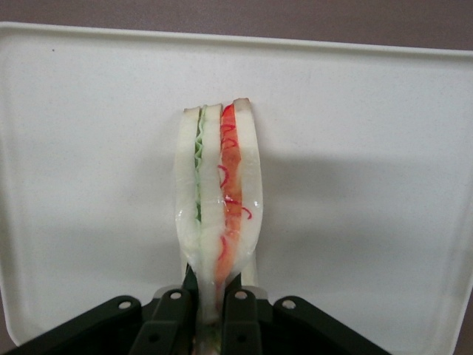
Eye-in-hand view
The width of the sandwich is 4.5 centimeters.
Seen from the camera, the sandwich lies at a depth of 14.5 centimeters.
